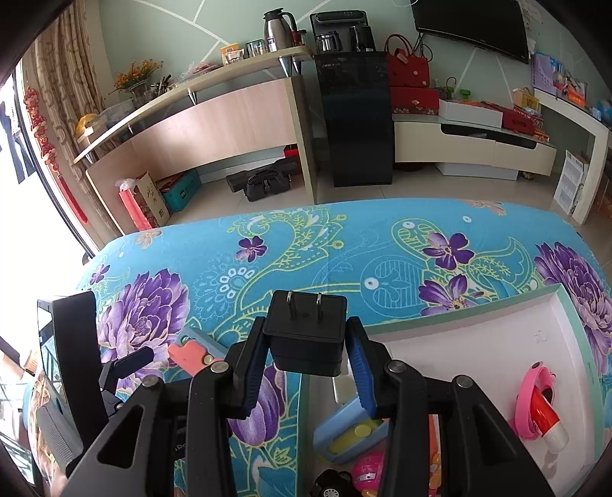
Which one is deeper in the image, the point at (362, 337) or the point at (436, 148)?
a) the point at (436, 148) b) the point at (362, 337)
a) the point at (436, 148)
distance from camera to the point at (275, 184)?
a) 2.20 m b) 4.17 m c) 1.17 m d) 7.88 m
c) 1.17 m
At what distance from the camera does the point at (251, 198) appear?
a) 0.51 m b) 0.79 m c) 1.20 m
c) 1.20 m
Tell me how far into the scene the point at (204, 334) sits, measured from the camera.
a) 0.21 m b) 0.15 m c) 0.43 m d) 0.30 m
a) 0.21 m
What's the camera depth reading for the point at (399, 349)?
a) 0.28 m b) 0.68 m c) 0.18 m d) 0.44 m
c) 0.18 m
